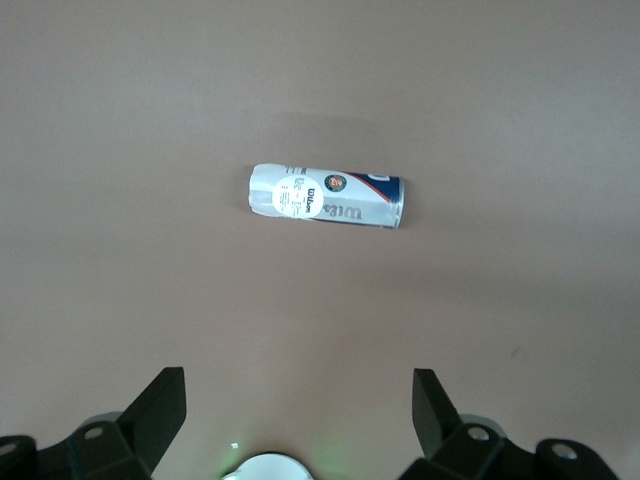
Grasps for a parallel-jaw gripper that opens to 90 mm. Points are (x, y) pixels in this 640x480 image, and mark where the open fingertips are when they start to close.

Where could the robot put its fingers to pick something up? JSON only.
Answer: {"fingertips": [[322, 228], [329, 162]]}

